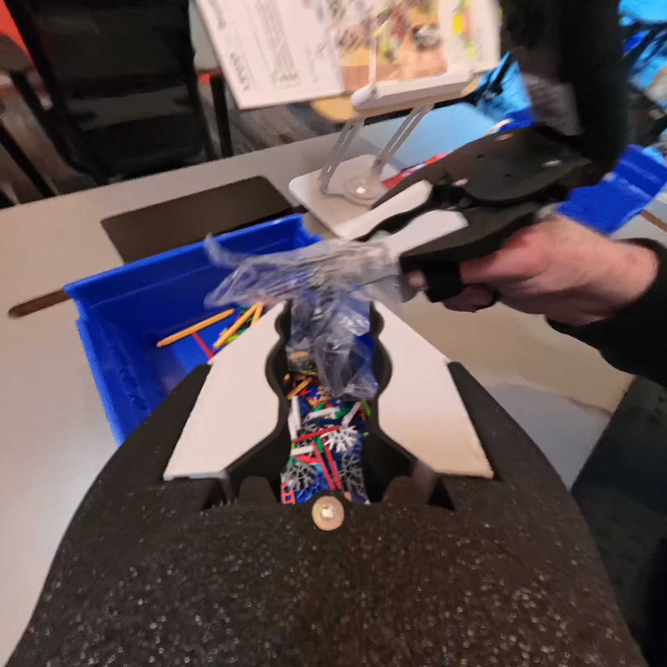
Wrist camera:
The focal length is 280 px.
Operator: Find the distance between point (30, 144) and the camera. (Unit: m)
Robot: Point (30, 144) sits about 1.76 m away.
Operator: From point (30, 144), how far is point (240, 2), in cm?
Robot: It's about 256 cm.
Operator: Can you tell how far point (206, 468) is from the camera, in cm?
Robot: Close to 6 cm.
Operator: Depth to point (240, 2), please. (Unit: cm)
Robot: 23 cm.
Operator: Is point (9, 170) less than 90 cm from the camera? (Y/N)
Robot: N
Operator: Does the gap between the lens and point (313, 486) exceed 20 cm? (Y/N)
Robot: Y
